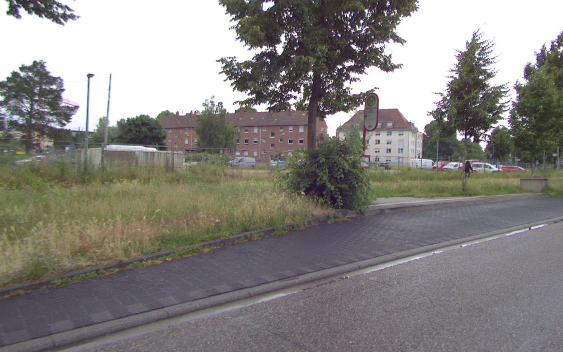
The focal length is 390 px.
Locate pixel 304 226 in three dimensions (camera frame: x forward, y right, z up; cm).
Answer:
(851, 51, -106)

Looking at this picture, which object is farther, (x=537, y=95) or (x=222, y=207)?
(x=537, y=95)

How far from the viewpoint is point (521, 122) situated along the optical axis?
24157mm

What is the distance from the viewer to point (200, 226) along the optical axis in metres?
7.03

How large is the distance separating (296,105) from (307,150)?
1673 millimetres

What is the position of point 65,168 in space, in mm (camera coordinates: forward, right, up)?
(16424, -9130, 283)

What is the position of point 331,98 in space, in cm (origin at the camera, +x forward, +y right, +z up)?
(1174, 150, 225)

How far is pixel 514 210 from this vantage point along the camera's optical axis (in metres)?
13.3

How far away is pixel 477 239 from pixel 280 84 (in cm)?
626

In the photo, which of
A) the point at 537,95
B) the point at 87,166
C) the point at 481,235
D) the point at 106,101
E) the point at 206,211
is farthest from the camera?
the point at 106,101

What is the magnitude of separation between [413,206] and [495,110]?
8.94 meters

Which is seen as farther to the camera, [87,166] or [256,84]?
[87,166]

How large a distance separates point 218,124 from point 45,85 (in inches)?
1183

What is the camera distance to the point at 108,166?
17.7m

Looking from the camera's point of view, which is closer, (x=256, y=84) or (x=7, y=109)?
(x=256, y=84)

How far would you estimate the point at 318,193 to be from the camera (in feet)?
35.5

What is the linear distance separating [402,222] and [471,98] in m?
10.5

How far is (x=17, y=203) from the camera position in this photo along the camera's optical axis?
8.89 m

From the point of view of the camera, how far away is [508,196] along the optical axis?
17.2m

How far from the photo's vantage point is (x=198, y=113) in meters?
76.0

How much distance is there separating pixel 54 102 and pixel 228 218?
74802 millimetres

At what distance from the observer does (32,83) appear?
2498 inches

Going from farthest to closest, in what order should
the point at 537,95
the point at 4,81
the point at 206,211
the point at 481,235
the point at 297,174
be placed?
the point at 4,81 > the point at 537,95 > the point at 297,174 > the point at 481,235 > the point at 206,211
